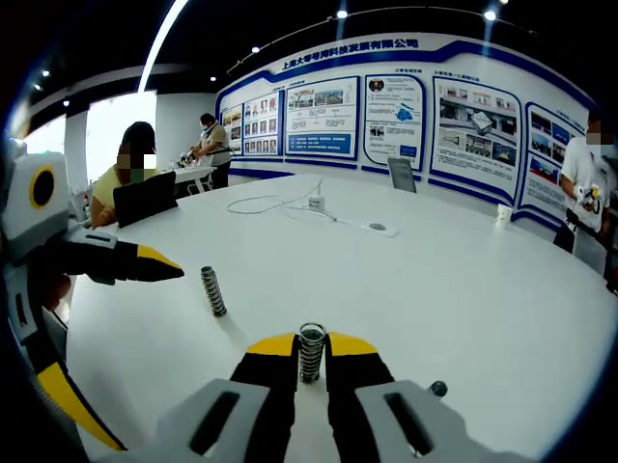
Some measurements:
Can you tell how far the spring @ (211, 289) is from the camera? About 177 millimetres.
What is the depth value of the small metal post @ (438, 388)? About 70 millimetres.
